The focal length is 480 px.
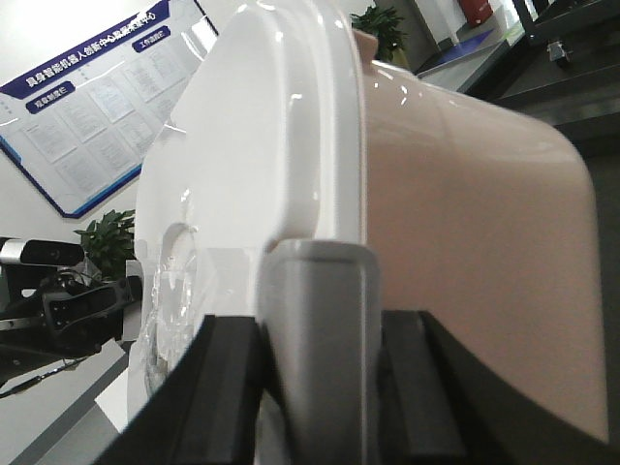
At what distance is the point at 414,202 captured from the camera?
0.150m

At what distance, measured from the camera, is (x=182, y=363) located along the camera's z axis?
9.1 centimetres

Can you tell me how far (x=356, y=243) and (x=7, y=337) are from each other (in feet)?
1.266

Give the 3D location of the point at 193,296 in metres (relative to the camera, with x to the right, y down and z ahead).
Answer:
(-0.044, 0.031, 0.180)

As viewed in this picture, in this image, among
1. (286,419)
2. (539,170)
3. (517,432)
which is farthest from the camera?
(539,170)

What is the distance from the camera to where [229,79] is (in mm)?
177

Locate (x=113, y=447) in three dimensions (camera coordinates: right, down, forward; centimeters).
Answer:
(-2.8, 3.3, 6.8)

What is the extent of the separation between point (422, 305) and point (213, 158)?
0.302 feet

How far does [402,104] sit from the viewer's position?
15.7 cm

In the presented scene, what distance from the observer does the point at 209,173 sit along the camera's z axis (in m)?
0.182

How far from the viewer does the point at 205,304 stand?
0.165 m

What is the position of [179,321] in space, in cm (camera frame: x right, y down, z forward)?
(-5.3, 4.3, 19.6)

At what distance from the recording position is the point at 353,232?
0.386 ft

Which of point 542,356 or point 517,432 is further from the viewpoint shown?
point 542,356

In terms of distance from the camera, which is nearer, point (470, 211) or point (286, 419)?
point (286, 419)

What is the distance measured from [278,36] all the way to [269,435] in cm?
10.6

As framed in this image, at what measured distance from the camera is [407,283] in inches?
5.94

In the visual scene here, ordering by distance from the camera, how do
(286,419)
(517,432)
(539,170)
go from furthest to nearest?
(539,170) > (286,419) > (517,432)

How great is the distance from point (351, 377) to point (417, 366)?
0.044 ft

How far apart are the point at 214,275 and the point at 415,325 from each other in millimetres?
81

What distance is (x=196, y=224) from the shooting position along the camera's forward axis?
18.9cm

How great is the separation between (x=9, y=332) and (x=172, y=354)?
0.261m

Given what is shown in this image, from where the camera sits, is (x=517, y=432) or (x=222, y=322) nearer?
(x=517, y=432)
